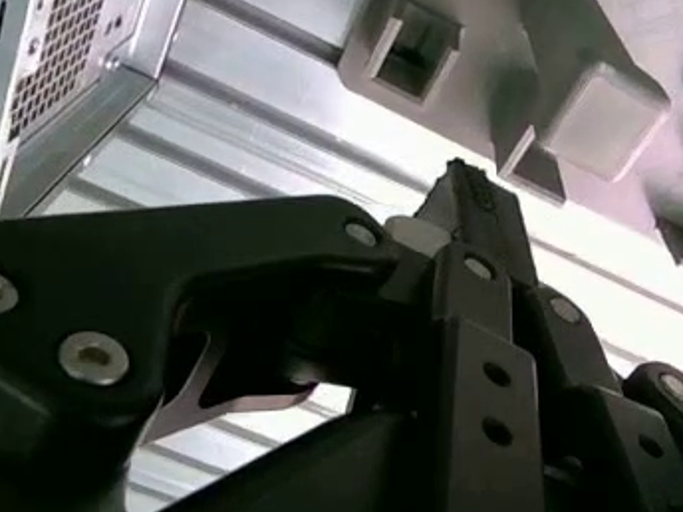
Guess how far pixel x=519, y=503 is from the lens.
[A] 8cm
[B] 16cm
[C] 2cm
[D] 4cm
[A]
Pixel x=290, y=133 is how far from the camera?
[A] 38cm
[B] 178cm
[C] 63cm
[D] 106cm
[A]
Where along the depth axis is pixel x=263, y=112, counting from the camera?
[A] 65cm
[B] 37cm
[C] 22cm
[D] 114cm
[B]
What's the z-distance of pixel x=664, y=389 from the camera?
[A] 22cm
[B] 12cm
[B]
